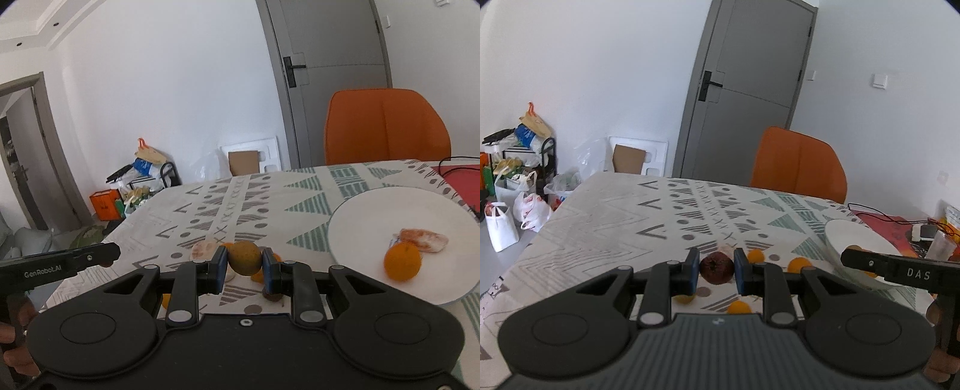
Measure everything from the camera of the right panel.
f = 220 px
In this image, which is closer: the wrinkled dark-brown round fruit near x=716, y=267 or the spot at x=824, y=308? the spot at x=824, y=308
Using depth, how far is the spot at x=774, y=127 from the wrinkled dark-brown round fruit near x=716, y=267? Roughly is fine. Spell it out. seventy-seven centimetres
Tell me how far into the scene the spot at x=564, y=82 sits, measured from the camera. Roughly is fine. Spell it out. one hundred eighteen centimetres
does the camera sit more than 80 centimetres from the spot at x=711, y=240 no
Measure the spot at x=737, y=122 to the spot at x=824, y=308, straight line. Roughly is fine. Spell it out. one hundred seventy centimetres
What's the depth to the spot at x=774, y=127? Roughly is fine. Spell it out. eighty centimetres
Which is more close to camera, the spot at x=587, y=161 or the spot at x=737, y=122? the spot at x=587, y=161
